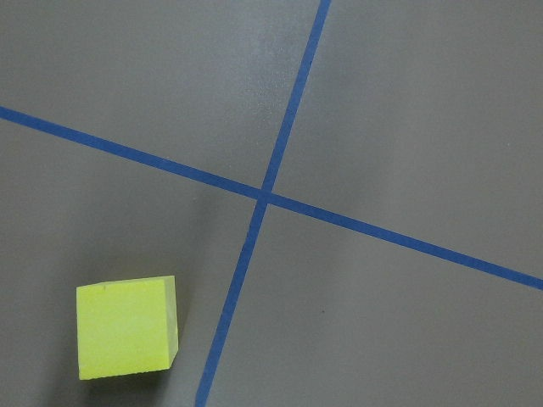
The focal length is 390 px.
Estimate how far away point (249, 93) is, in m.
0.367
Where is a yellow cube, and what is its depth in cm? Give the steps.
Location: (128, 326)
Endpoints: (122, 280), (131, 374)
Span in pixels = sqrt((131 - 122)^2 + (374 - 280)^2) = 94 px
Actual span ≈ 6.4 cm
Distance = focal length * actual span / span in pixels = 390 * 6.4 / 94 = 26.6 cm
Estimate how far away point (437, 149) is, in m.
0.384
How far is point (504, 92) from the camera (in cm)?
40.2
